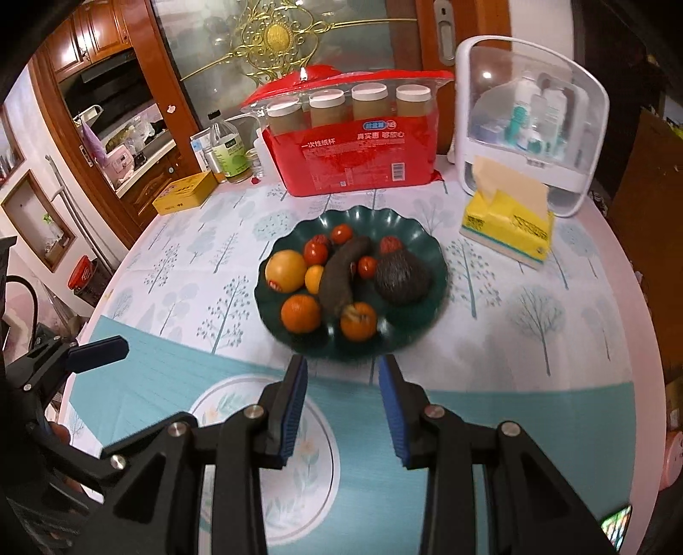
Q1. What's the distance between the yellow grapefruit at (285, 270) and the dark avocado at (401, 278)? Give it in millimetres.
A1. 137 millimetres.

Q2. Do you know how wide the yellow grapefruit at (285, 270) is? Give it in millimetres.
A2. 52 millimetres.

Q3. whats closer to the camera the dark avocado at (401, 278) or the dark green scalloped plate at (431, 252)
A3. The dark avocado.

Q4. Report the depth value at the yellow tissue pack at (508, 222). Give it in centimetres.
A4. 28.4 centimetres.

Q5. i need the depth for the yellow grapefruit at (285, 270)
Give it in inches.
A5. 12.1 inches.

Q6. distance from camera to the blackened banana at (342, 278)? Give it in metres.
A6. 0.279 metres.

